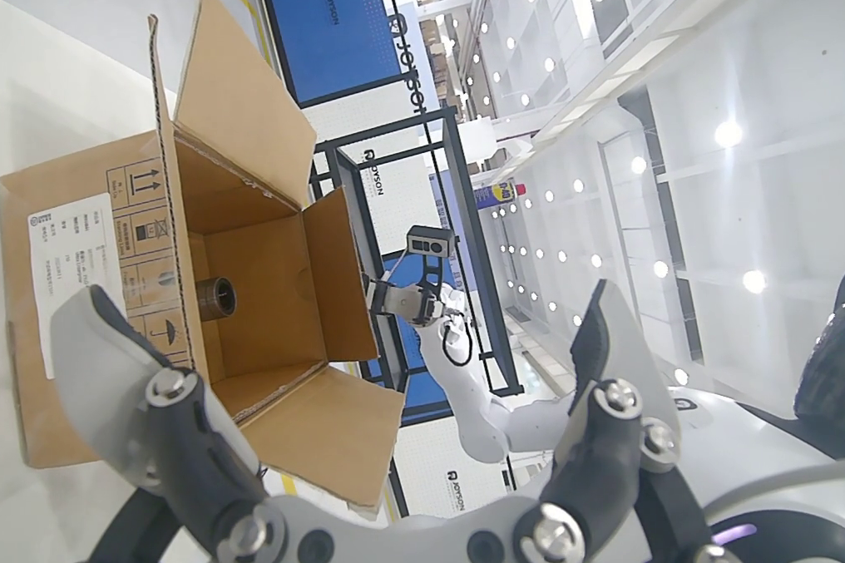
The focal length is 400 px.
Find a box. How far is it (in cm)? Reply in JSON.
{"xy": [63, 257], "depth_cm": 29.3}
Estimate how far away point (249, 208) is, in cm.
52.6
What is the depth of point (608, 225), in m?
5.547
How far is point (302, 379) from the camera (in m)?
0.470
